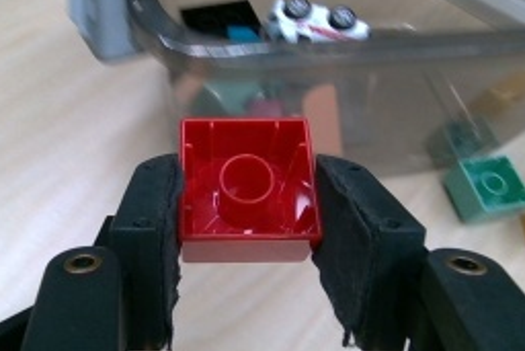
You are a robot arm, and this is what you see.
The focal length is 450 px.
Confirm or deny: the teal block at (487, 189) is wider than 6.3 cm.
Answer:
No
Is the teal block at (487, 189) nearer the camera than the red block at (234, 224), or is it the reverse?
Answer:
The red block
